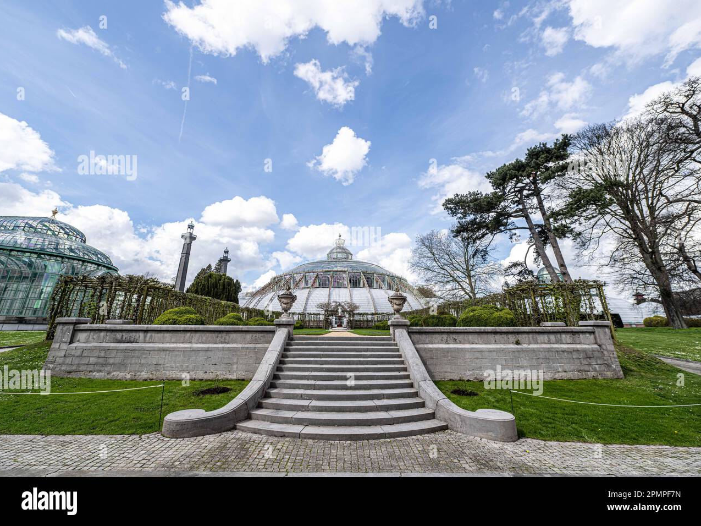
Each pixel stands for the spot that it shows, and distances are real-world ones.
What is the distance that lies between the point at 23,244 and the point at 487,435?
62.3 metres

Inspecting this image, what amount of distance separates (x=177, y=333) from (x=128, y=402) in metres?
2.69

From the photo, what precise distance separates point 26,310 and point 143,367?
44.0 meters

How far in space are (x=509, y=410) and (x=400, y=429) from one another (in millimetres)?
3261

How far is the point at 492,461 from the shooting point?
4507 millimetres

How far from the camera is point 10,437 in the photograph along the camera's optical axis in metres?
5.24

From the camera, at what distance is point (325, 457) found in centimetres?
462

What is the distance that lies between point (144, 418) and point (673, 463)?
34.5 feet

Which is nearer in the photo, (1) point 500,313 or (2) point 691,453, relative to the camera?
(2) point 691,453

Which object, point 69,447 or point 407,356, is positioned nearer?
point 69,447

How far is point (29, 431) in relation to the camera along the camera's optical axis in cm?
551

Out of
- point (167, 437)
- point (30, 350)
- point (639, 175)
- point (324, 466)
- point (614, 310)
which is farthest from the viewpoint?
point (614, 310)

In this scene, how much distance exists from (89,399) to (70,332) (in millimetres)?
3706

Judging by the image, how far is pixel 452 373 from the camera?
9233 millimetres

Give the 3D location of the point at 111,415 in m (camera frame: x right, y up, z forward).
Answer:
(-5.67, -3.63, 6.25)

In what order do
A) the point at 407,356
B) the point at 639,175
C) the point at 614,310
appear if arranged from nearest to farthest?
the point at 407,356, the point at 639,175, the point at 614,310

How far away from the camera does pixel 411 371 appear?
7.94m

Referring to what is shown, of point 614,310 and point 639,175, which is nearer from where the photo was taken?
point 639,175

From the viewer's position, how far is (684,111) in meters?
17.4

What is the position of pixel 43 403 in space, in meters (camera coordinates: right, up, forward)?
(-8.04, -3.68, 6.92)

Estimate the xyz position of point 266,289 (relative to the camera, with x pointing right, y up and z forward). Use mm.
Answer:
(-11895, -3833, 37515)

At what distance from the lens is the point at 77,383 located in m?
8.54

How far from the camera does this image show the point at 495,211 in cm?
2010
